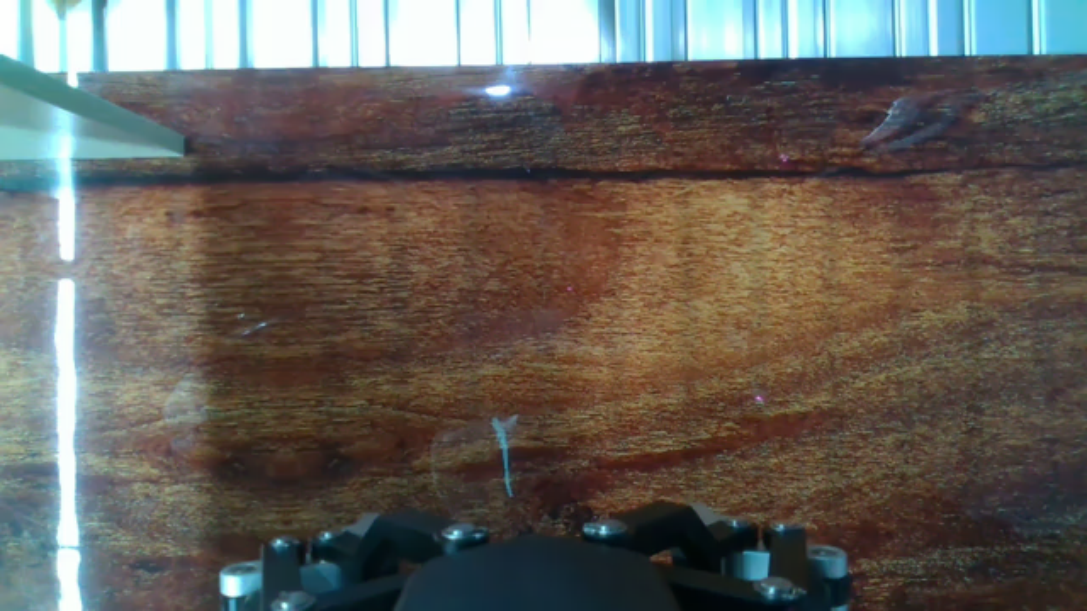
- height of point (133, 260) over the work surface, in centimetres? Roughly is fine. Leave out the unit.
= 0
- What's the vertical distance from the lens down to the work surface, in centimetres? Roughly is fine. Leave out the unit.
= 42
